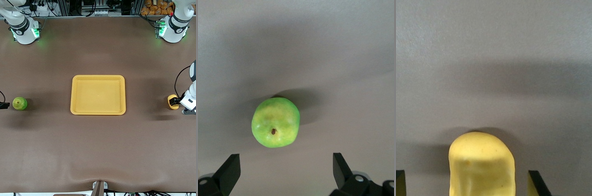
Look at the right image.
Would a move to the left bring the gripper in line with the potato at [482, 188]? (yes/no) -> No
